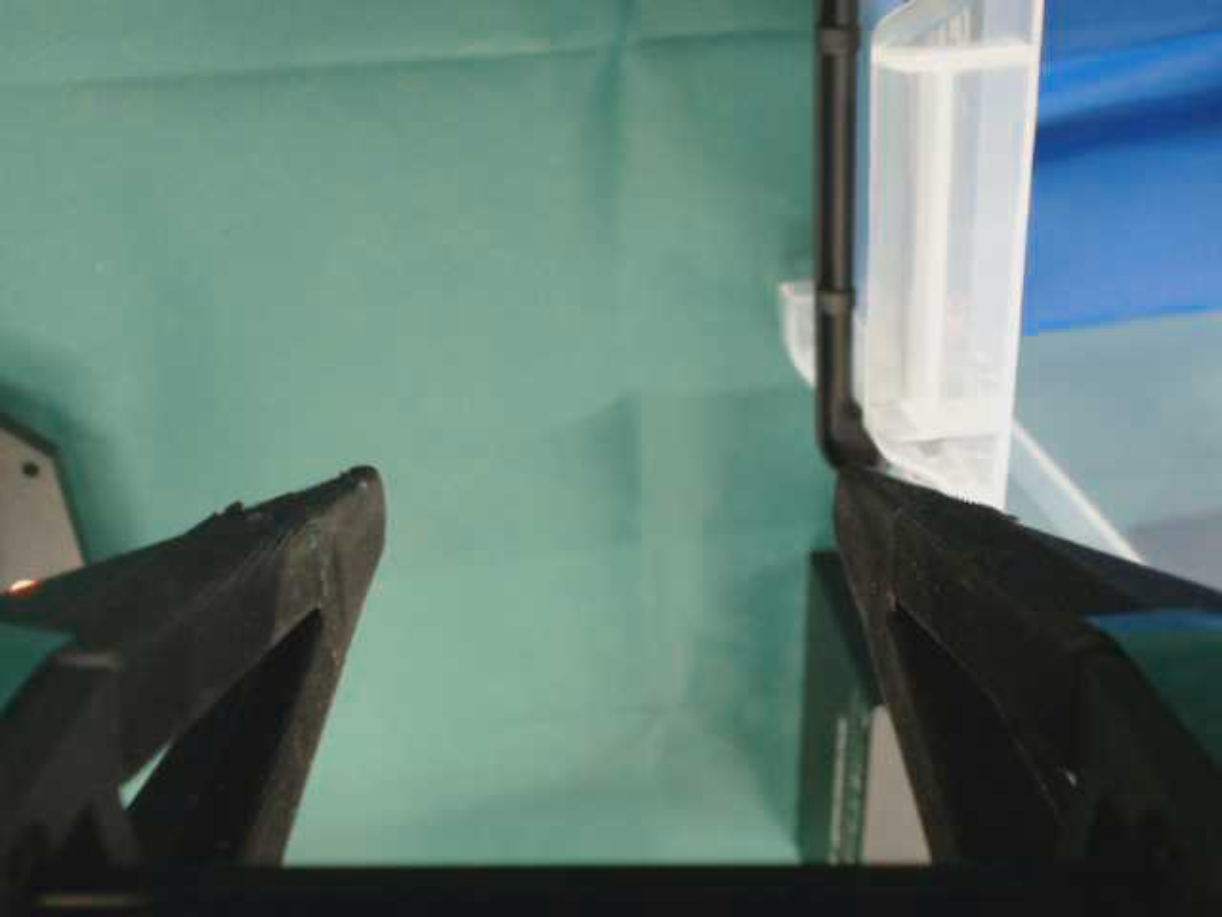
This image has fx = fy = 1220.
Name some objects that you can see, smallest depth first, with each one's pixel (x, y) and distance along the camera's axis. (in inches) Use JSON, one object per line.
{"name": "clear plastic package", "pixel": [953, 90], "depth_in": 8.3}
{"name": "black rod", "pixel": [842, 436], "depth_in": 12.0}

